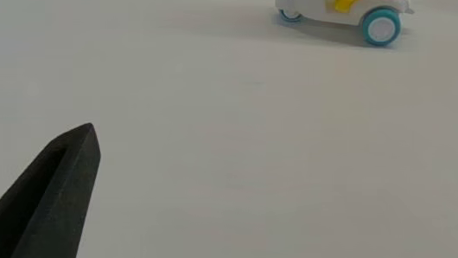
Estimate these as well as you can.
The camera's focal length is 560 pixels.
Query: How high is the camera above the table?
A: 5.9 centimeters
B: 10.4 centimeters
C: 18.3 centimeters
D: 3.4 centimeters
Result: C
